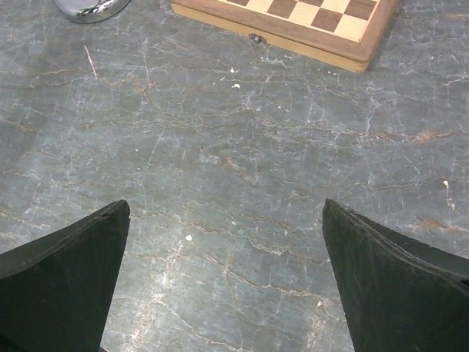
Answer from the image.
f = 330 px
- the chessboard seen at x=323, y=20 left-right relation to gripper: right
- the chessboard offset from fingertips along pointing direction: 12.8 inches
